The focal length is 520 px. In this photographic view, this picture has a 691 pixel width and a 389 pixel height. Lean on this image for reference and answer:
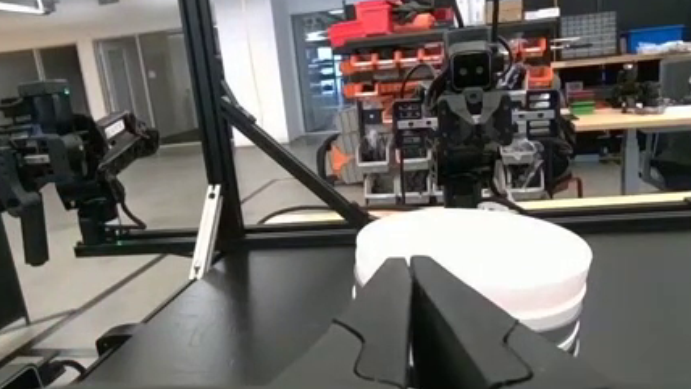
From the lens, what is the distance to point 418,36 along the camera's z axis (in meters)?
2.128

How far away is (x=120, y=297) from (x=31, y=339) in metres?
0.474

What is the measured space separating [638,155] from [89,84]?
4.832 meters

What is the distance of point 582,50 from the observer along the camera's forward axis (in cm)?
320.0

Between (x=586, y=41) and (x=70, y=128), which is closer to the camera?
(x=70, y=128)

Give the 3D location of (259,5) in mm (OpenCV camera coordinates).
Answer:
(-845, -1858, 5119)

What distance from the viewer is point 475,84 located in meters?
0.601

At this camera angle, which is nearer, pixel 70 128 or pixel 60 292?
pixel 70 128

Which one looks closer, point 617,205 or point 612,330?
point 612,330

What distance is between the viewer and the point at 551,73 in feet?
6.563

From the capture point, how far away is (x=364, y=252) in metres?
0.346

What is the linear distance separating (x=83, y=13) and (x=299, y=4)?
207.7 cm

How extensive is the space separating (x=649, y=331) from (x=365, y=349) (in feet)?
1.576

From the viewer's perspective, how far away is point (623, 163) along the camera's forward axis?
7.528ft

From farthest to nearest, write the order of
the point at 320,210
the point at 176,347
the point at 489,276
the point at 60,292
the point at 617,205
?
1. the point at 60,292
2. the point at 320,210
3. the point at 617,205
4. the point at 176,347
5. the point at 489,276

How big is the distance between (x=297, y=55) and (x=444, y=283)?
5.354 meters

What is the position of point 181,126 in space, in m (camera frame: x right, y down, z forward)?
(-1.621, -0.673, 5.199)

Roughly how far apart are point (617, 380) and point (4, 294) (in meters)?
2.816

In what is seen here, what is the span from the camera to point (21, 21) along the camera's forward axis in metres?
5.007

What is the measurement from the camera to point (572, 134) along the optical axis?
7.016 ft

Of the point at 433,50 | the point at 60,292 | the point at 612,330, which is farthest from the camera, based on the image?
the point at 60,292

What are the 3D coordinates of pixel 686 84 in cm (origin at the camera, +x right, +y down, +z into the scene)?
(149.5, -48.0, 222.6)

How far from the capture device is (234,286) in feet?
2.165
